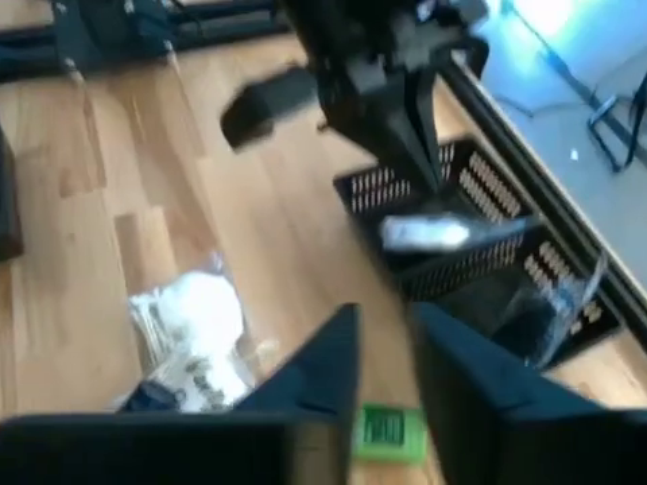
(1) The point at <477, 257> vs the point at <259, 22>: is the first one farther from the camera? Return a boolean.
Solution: false
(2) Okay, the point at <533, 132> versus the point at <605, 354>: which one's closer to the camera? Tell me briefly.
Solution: It's the point at <605, 354>.
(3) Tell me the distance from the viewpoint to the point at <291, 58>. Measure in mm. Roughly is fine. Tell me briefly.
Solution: Looks like 554 millimetres.
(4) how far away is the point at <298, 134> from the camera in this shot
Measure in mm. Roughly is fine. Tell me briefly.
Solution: 488 millimetres.
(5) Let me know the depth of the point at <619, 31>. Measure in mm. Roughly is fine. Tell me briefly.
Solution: The depth is 2087 millimetres.
